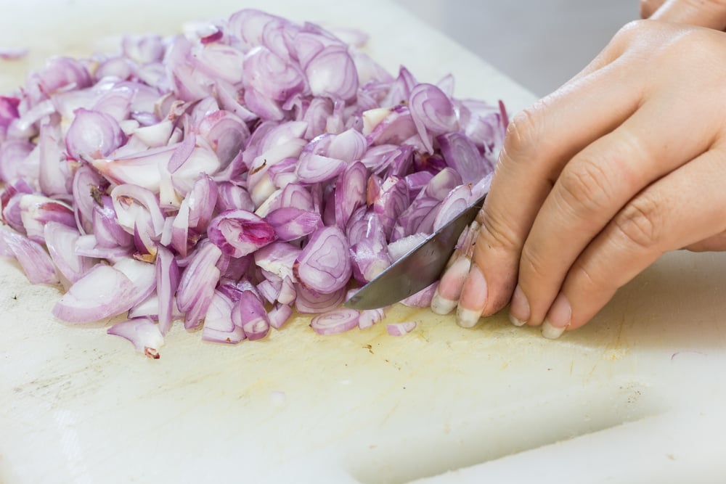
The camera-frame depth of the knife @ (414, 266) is 31.0 centimeters.
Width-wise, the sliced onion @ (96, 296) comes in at 1.6 centimeters.
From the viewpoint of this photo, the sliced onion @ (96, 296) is 31.7 centimeters away.
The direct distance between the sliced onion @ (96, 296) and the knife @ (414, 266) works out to 10.2 centimeters.
